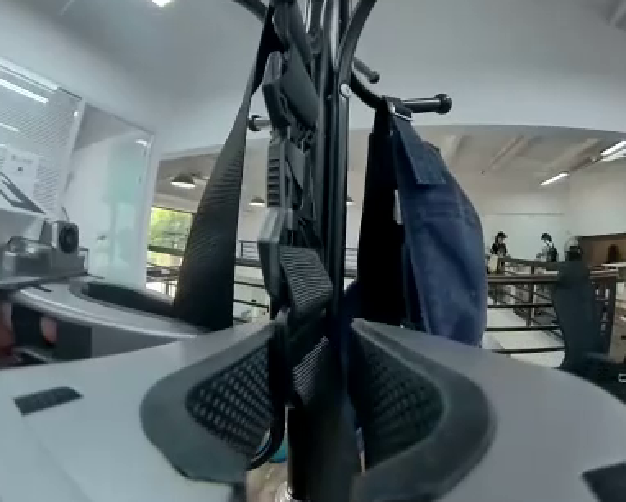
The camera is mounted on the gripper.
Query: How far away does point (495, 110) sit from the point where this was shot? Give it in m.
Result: 1.50 m
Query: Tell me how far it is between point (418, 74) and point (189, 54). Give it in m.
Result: 2.77 m
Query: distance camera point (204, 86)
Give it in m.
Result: 2.58 m
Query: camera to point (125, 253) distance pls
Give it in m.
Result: 2.69 m
